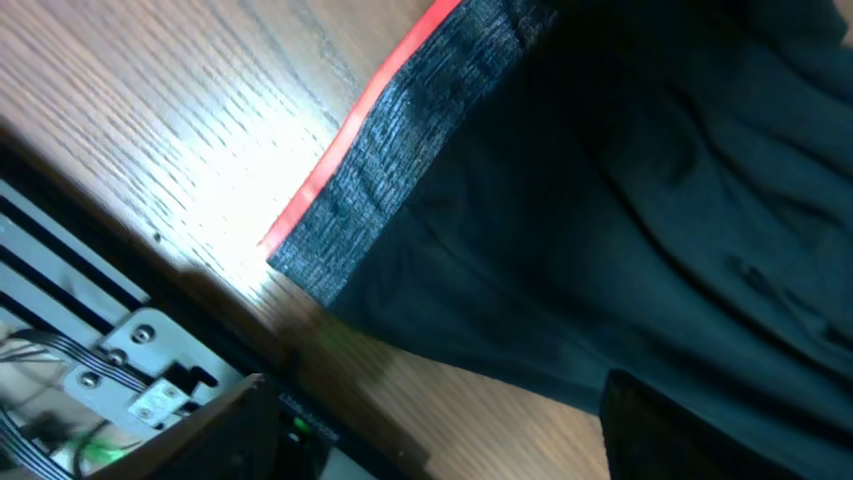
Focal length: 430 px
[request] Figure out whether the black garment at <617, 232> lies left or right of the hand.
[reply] right
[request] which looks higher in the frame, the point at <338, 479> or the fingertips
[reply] the fingertips
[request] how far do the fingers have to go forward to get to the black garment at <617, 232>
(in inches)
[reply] about 5.6in
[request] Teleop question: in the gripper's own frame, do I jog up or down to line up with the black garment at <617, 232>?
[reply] down
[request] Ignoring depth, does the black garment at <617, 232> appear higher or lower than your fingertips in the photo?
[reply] higher
